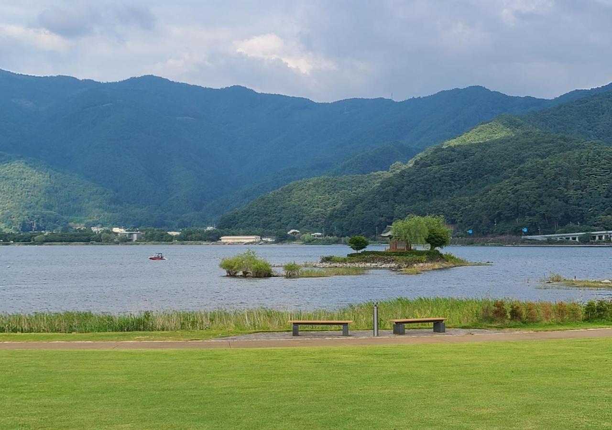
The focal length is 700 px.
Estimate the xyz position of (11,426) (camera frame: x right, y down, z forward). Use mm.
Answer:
(-4053, 2909, 9609)

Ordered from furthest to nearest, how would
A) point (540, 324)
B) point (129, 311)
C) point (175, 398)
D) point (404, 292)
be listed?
point (404, 292) > point (129, 311) > point (540, 324) > point (175, 398)

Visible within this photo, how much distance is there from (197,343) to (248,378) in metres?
6.88

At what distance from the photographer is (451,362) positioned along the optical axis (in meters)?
14.8

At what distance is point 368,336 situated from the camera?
21.7m

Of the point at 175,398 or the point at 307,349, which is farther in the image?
the point at 307,349

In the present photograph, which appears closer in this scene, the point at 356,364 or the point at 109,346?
the point at 356,364

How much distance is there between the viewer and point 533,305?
86.1 feet

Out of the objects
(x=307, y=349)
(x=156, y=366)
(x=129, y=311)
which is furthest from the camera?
(x=129, y=311)

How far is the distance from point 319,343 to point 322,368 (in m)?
5.33

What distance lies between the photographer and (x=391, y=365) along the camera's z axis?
571 inches

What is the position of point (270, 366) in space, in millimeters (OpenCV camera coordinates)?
(-733, 3167, 14578)

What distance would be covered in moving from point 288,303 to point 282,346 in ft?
107

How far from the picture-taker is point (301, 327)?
1054 inches

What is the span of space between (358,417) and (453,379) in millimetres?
3402

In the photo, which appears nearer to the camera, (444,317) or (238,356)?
(238,356)

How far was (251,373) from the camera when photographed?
1374cm

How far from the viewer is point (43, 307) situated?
53.4 metres

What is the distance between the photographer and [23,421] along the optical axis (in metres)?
9.85

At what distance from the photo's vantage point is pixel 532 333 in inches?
847

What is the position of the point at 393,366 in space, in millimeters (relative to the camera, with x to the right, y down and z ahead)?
(1794, 3104, 14289)

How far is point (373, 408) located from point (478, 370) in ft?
13.1

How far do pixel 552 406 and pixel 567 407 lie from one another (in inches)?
8.4
